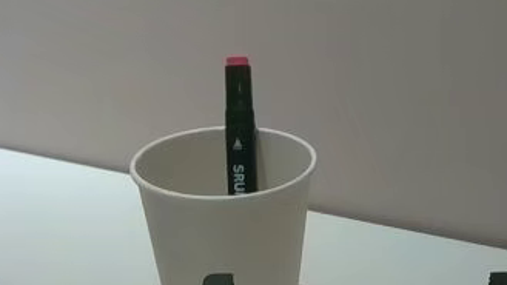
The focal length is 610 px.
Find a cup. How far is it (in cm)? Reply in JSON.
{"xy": [205, 230], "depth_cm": 26.0}
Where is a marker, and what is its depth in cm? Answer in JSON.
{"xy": [239, 117], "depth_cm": 31.4}
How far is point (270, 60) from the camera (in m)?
0.450
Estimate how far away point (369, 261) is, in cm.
41.6
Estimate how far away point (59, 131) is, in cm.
55.8
